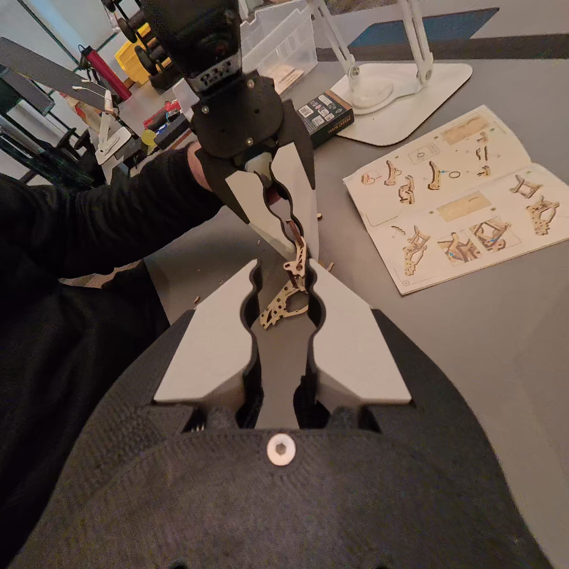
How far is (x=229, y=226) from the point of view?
1.299 feet

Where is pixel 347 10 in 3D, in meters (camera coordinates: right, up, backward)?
(0.604, 2.639, -2.299)

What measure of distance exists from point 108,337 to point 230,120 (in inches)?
10.46

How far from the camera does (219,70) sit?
16.2cm

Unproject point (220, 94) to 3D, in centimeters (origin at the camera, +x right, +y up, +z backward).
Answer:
(-5.0, 14.8, -18.5)

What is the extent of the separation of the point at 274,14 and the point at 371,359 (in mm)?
782

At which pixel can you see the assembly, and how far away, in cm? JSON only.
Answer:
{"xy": [284, 303], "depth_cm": 27.1}

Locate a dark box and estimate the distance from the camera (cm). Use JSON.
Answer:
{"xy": [326, 120], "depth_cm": 36.9}

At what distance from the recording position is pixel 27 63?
29.31 inches

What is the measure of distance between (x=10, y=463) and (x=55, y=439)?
28 millimetres

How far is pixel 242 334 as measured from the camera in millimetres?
82

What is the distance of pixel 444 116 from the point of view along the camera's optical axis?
0.31 metres

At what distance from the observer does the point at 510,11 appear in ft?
1.16

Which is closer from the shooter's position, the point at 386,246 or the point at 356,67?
the point at 386,246

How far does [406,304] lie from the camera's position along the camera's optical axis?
0.22m

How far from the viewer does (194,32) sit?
114 mm

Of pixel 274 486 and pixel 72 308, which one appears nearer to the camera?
pixel 274 486

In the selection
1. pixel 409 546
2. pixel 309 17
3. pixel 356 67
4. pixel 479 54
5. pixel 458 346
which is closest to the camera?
pixel 409 546

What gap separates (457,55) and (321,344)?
0.52 m
